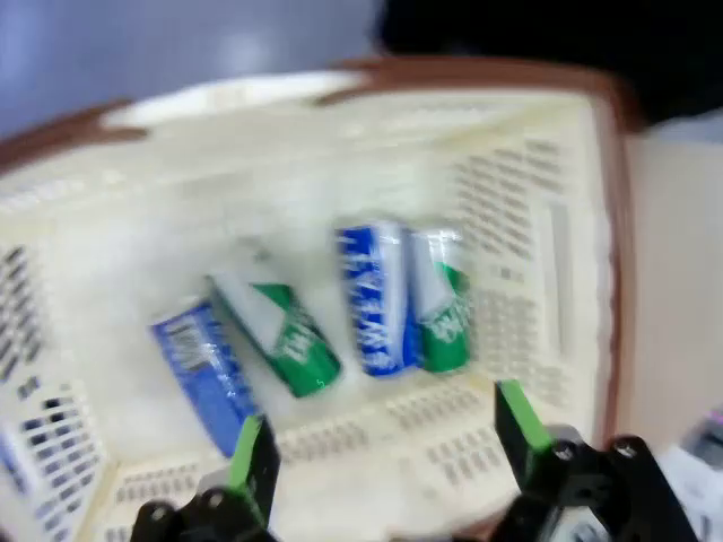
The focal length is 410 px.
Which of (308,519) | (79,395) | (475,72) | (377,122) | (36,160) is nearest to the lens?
(36,160)

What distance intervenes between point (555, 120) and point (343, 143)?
0.14 metres

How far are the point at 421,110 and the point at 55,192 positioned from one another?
0.694 feet

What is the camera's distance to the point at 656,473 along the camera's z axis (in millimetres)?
73

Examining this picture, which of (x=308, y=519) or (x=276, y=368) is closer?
(x=308, y=519)

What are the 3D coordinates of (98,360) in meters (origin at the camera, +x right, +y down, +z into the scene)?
(-0.237, 0.059, 0.299)

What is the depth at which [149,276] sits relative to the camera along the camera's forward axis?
0.991 feet

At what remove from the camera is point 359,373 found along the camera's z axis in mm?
370

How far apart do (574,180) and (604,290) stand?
0.06m

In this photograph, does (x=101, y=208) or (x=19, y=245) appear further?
(x=101, y=208)

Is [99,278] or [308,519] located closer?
[308,519]

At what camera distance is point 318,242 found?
13.29 inches

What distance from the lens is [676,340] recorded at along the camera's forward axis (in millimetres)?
565

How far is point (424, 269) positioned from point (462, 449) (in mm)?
146

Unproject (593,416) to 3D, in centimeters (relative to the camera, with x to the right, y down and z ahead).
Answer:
(14.1, 7.8, 22.2)

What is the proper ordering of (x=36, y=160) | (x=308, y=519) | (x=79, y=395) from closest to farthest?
(x=36, y=160)
(x=308, y=519)
(x=79, y=395)

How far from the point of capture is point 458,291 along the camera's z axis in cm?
33.6

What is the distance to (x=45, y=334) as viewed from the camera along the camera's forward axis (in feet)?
0.81

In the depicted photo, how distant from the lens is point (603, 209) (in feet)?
0.62

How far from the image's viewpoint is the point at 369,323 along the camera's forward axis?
0.32 m

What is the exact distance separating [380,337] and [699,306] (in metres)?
0.65

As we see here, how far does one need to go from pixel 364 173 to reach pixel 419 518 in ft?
0.88

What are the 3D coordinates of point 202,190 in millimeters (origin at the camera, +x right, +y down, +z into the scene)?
(-134, -82, 301)
